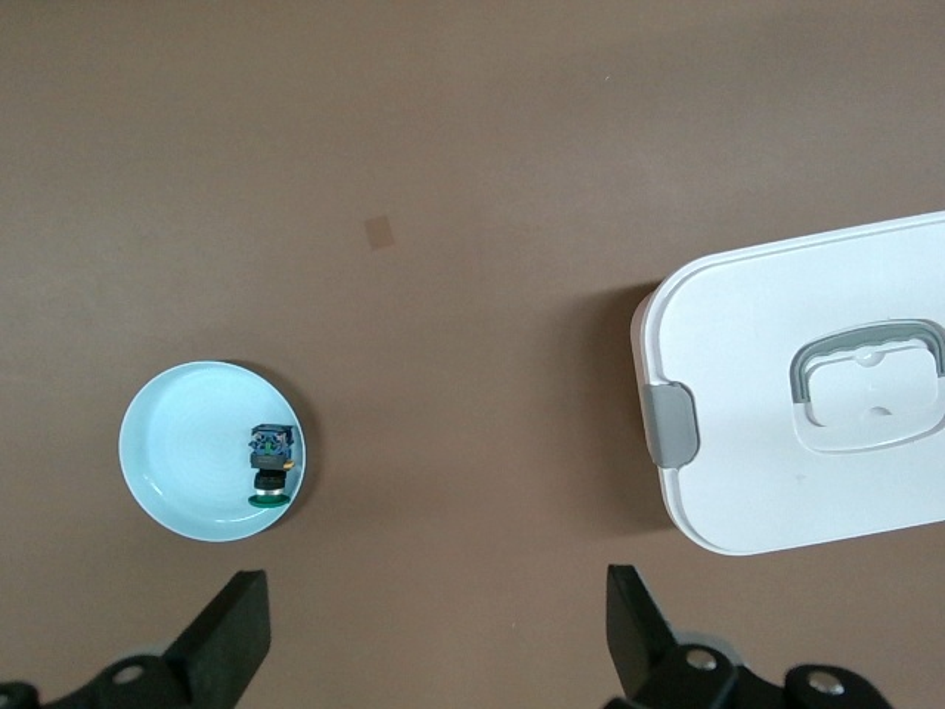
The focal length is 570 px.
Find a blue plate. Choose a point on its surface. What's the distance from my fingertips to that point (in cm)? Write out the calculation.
Where the fingertips would meet: pixel (441, 577), depth ~ 16.4 cm
Blue plate: pixel (188, 424), depth ~ 57.5 cm
Ahead = object depth - fingertip depth = 57.5 - 16.4 = 41.1 cm
Right of the fingertips ~ -28.2 cm
Down from the fingertips ~ 0.2 cm
Straight-line distance = sqrt(ahead**2 + right**2 + down**2) = sqrt(41.1**2 + (-28.2)**2 + 0.2**2) = 49.8 cm
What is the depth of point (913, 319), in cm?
43.0
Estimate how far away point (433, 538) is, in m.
0.598
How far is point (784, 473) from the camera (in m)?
0.437
